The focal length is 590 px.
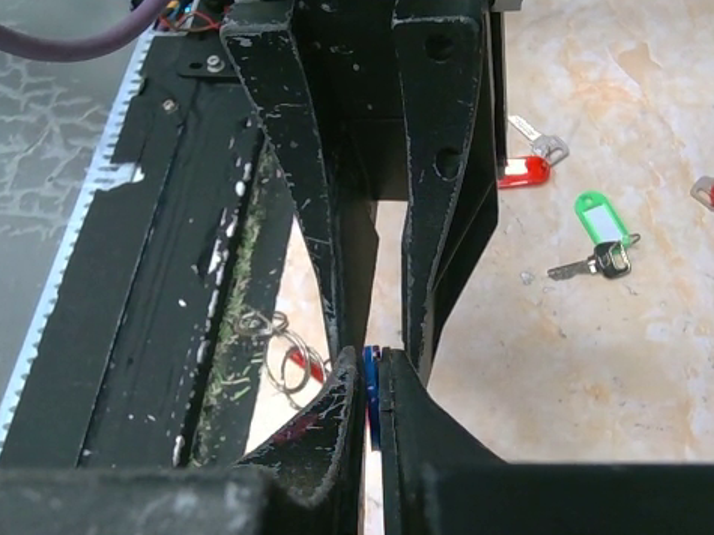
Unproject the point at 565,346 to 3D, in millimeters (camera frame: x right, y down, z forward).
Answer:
(129, 49, 354)

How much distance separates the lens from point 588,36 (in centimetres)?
45.3

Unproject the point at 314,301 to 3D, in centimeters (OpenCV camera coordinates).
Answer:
(-2.7, 2.3, 39.4)

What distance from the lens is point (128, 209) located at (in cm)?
44.3

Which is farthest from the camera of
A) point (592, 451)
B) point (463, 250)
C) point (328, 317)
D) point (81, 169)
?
point (81, 169)

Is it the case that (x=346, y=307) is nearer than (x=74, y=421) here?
Yes

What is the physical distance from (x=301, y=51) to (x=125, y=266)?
31.0 centimetres

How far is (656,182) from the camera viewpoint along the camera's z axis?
39.2 cm

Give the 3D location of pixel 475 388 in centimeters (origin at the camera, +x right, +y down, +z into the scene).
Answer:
(7.2, 7.4, 35.3)

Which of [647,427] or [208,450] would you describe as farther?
[208,450]

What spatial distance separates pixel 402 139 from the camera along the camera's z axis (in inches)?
7.64

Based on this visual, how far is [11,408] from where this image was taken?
1.280ft

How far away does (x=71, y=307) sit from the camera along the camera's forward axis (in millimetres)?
414

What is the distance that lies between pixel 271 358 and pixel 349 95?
236mm

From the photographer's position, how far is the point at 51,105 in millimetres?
499

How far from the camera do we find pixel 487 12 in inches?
5.53

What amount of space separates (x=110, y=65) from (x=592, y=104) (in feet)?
1.291

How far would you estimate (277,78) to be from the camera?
16.0 cm

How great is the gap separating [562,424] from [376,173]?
209 millimetres

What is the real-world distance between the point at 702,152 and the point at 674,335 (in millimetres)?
140

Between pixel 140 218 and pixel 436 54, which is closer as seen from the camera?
pixel 436 54

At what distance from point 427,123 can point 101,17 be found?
0.490 m

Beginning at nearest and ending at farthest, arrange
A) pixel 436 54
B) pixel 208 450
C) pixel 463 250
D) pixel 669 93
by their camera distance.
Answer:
1. pixel 436 54
2. pixel 463 250
3. pixel 208 450
4. pixel 669 93
